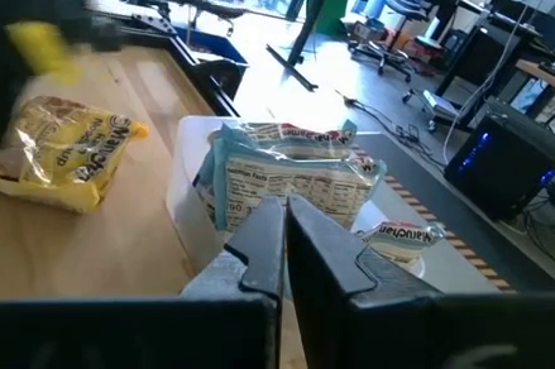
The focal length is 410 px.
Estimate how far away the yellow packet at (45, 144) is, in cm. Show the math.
Real size ~ 8.8 cm
Opposite edges: (30, 200), (59, 98)
Apparent size = sqrt((59 - 30)**2 + (200 - 98)**2) = 106 px
Distance from the camera = focal length * real size / apparent size = 410 * 8.8 / 106 = 34.0 cm
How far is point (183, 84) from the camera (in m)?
0.59
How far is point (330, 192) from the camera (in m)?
0.30
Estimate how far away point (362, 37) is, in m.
4.76
